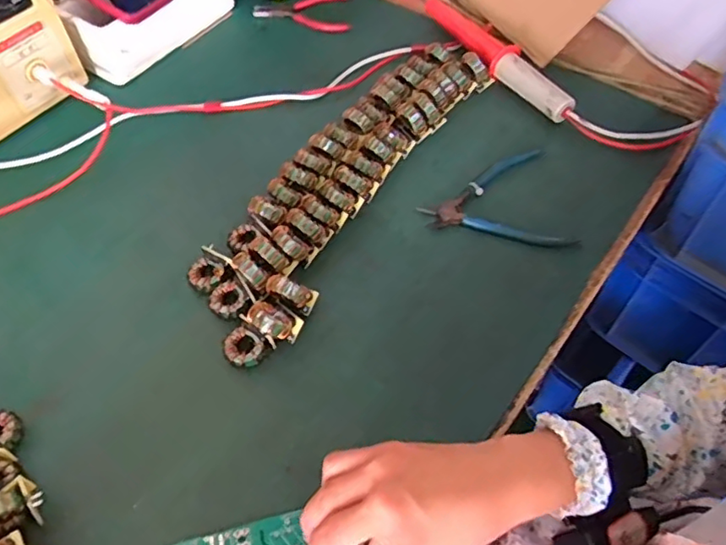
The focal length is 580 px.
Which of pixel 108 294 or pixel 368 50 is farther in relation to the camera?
pixel 368 50

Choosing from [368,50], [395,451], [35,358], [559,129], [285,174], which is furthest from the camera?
[368,50]

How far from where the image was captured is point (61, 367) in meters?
0.479

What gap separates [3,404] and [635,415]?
467mm

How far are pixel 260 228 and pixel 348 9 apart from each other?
38.3 centimetres

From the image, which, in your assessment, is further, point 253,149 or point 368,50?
point 368,50

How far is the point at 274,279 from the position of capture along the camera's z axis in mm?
495

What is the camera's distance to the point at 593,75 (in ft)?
2.235

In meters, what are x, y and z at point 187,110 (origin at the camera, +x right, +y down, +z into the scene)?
(-0.195, -0.179, 0.643)

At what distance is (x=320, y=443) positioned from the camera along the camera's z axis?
435 mm

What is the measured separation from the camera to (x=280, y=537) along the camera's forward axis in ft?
1.303

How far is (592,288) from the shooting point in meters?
0.520

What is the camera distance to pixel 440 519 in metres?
0.327

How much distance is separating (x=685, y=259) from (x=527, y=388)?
26.5 cm

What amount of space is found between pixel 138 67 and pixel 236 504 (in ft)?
1.694

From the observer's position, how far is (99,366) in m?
0.481

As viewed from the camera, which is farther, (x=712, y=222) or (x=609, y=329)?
(x=609, y=329)

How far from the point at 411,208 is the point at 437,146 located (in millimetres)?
93

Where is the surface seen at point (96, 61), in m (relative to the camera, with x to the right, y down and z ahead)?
(-0.304, -0.241, 0.661)

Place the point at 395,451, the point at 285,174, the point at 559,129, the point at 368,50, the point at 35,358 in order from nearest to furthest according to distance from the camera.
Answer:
the point at 395,451, the point at 35,358, the point at 285,174, the point at 559,129, the point at 368,50

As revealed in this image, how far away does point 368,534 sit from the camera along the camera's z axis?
33.8 centimetres

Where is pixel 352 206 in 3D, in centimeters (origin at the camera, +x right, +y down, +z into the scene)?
(-1.1, -6.3, 55.9)

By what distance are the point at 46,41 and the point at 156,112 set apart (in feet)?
0.431
